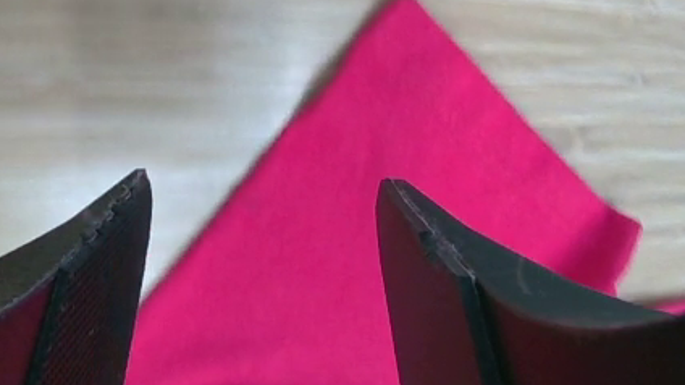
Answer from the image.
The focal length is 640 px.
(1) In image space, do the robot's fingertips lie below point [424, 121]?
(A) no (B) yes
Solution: (B)
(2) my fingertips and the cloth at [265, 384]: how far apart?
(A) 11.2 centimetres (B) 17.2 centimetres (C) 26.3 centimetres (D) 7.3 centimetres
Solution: (A)
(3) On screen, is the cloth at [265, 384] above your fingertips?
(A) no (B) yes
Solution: (A)
